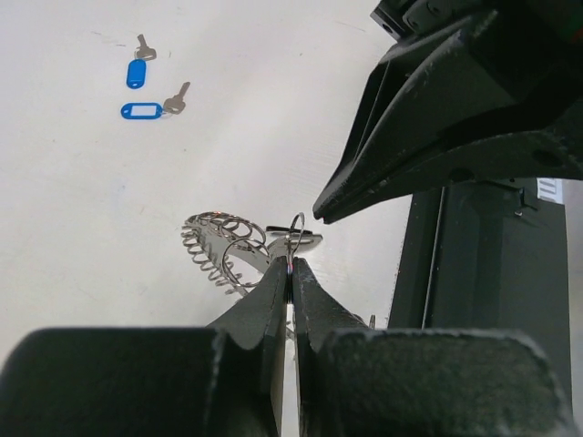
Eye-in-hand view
Work out which of the point at (116, 105) and the point at (73, 292) is closer to the camera. Reply in plain English.
Answer:
The point at (73, 292) is nearer the lens.
Work out which of the point at (476, 121) and the point at (83, 236) is closer to the camera. Reply in plain English.
Answer:
The point at (476, 121) is nearer the lens.
Work out which of the point at (95, 162) and the point at (153, 279) is closer to the camera. Reply in plain English.
Answer:
The point at (153, 279) is nearer the lens.
depth from camera for the point at (99, 229)
(in centimetres) Reply in plain English.
Answer:
Its depth is about 35.5 centimeters.
Estimate the true distance between the point at (83, 236) and the point at (73, 292). (in centimetres) Reply in plain English.
Answer:
I'd say 5.7 centimeters.
